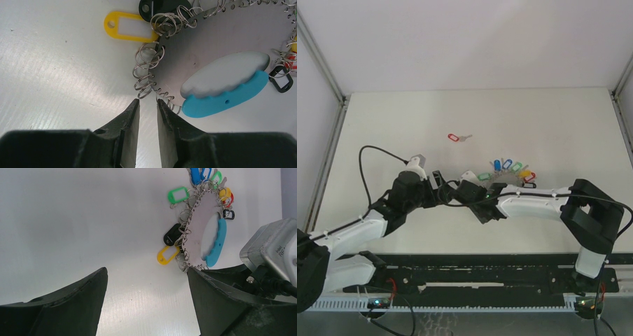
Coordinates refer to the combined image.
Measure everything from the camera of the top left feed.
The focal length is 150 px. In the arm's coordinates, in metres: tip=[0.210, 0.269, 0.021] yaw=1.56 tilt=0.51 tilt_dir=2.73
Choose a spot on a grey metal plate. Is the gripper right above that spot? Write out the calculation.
Grey metal plate: at (217, 45)
Going straight down, the gripper lands at: (145, 94)
Error right in the image ≈ 0.076 m
Error up in the image ≈ 0.050 m
Image right, in the arm's axes = (cos(yaw), sin(yaw)) = (cos(1.56), sin(1.56)) = (0.011, 1.000)
Image up, in the arm's axes = (-sin(yaw), cos(yaw)) = (-1.000, 0.011)
Move = error right * image right + error up * image up = 0.076 * (0.011, 1.000) + 0.050 * (-1.000, 0.011) = (-0.049, 0.077) m
Goal = tip + move = (0.210, 0.269) + (-0.049, 0.077) = (0.161, 0.346) m
Length of the move = sqrt((-0.049)^2 + 0.077^2) = 0.091 m
Lined up (within 0.02 m)? 0.091 >= 0.02, so no
